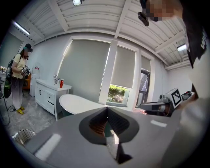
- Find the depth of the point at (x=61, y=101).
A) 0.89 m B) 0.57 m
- B
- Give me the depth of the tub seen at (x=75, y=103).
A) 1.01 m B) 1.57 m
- A
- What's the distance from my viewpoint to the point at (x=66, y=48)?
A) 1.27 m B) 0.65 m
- A
